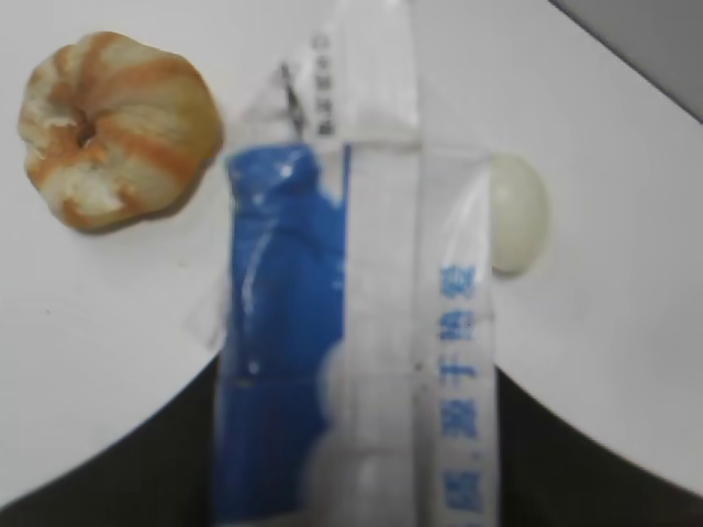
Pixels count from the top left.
The z-distance from the camera to point column 166, row 213 is 11.9 inches.
The distance from the camera to point column 664, row 123 comes out to 12.0 inches.
The depth gap between point column 613, row 366 and the farther point column 17, row 43 is 2.1 inches.
